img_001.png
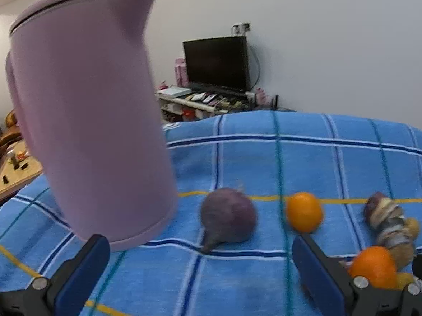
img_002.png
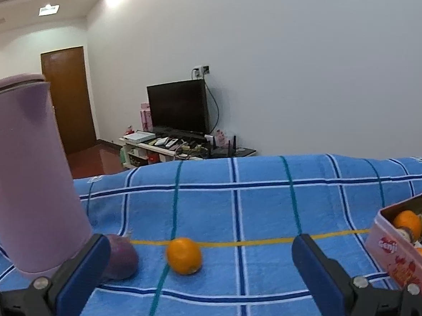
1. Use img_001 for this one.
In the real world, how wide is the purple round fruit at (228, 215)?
Probably around 4.9 cm.
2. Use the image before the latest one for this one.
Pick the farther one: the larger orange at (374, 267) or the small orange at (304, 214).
It would be the small orange.
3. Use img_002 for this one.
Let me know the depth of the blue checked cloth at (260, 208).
27.1 cm, roughly.
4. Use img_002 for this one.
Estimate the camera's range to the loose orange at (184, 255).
Maybe 20.7 cm.
